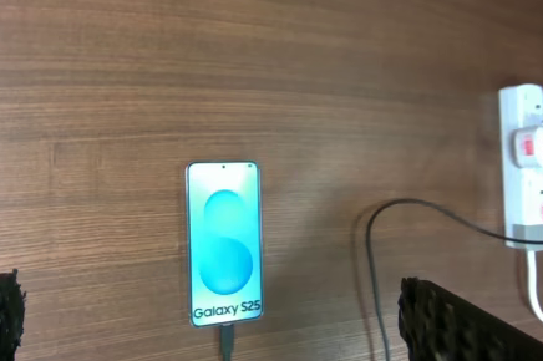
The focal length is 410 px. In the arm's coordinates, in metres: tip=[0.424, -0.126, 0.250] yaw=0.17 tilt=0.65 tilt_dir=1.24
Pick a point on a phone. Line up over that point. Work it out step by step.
Phone: at (222, 183)
Going straight down, the gripper lands at: (111, 225)
Error right in the image ≈ 0.096 m
Error up in the image ≈ 0.037 m
Image right, in the arm's axes = (cos(yaw), sin(yaw)) = (cos(0.17), sin(0.17)) = (0.986, 0.169)
Image up, in the arm's axes = (-sin(yaw), cos(yaw)) = (-0.169, 0.986)
Move = error right × image right + error up × image up = 0.096 × (0.986, 0.169) + 0.037 × (-0.169, 0.986) = (0.088, 0.053) m
Target = tip + move = (0.424, -0.126) + (0.088, 0.053) = (0.512, -0.073) m
Length of the move = √(0.088² + 0.053²) = 0.103 m
Lined up already (within 0.02 m)? 0.103 ≥ 0.02, so no
